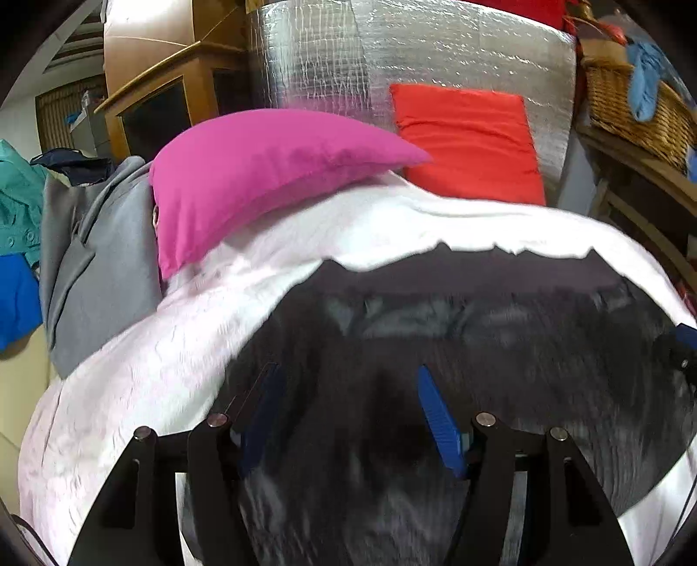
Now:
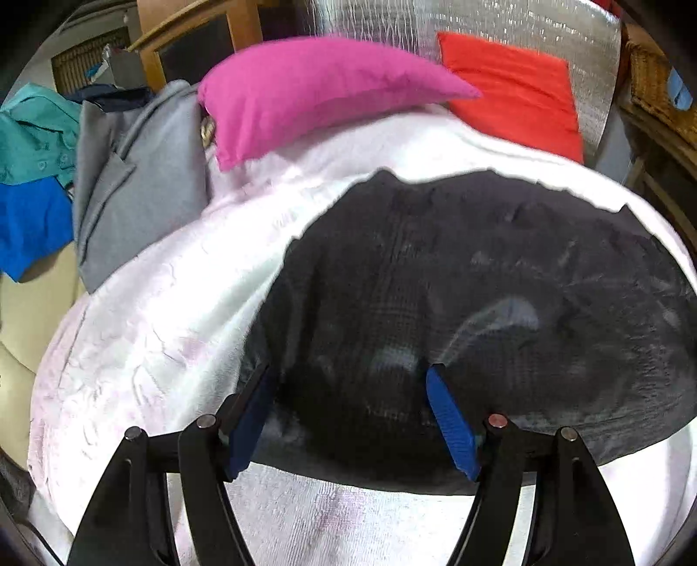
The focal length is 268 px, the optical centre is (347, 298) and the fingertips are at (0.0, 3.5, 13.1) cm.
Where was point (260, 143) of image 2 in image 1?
[197, 248]
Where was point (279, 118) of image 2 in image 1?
[216, 217]
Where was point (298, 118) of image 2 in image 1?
[236, 214]
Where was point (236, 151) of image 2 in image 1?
[175, 257]
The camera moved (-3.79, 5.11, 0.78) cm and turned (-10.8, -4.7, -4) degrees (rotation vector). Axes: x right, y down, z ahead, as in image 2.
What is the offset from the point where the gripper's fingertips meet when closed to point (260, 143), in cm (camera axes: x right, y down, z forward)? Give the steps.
Match in image 1: (197, 248)
Lens distortion: too large to triangulate
Depth ≈ 24.9 cm
Right of the camera ≈ -9.7 cm
Down from the camera ≈ -17.1 cm
Offset = (right, down, depth) - fingertips = (-9.7, -17.1, 24.9) - (0.0, 3.5, 13.1) = (-9.7, -20.6, 11.8) cm
Is that point where the fingertips would close? no
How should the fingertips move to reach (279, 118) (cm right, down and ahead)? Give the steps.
Match in image 1: (216, 217)
Lens distortion: too large to triangulate
Depth ≈ 23.2 cm
Right of the camera ≈ -7.3 cm
Down from the camera ≈ -19.3 cm
Offset = (right, down, depth) - fingertips = (-7.3, -19.3, 23.2) - (0.0, 3.5, 13.1) = (-7.3, -22.8, 10.1) cm
Is that point where the fingertips would close? no
